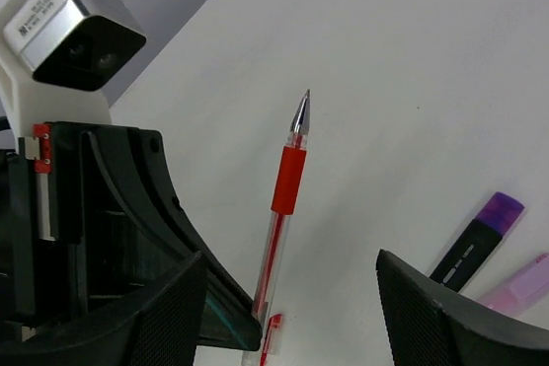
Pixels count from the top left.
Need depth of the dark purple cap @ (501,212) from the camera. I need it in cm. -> Approximately 31.6 cm.
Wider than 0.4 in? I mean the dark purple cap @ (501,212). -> yes
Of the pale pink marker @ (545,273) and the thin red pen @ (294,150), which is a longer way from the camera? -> The more distant is the pale pink marker.
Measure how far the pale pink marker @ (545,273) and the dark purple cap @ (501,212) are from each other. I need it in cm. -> I get 5.7 cm.
